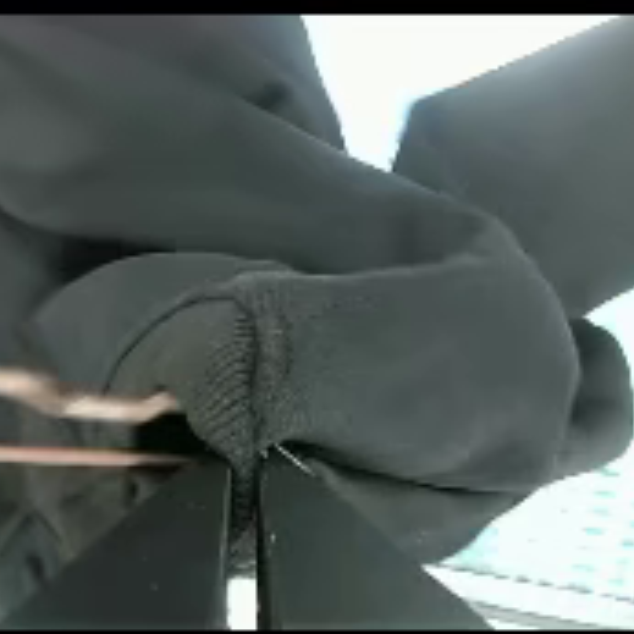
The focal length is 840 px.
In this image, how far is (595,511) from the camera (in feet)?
1.513

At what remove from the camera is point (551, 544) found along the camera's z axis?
0.462 meters

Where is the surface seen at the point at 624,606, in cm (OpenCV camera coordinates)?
(16.4, 15.5, 45.9)

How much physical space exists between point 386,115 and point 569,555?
257 millimetres

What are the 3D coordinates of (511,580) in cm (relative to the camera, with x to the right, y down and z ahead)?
(10.6, 14.4, 46.3)

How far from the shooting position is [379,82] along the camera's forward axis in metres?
0.466

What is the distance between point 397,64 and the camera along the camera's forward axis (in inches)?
18.36

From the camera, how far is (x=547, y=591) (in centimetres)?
46.2

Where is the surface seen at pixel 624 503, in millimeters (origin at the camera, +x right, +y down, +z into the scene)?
(163, 100, 460)

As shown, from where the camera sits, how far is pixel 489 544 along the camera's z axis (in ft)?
1.516

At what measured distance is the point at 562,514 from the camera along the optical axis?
46.2 centimetres

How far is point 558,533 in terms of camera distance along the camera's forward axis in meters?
0.462

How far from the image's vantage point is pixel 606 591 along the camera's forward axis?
1.510 feet
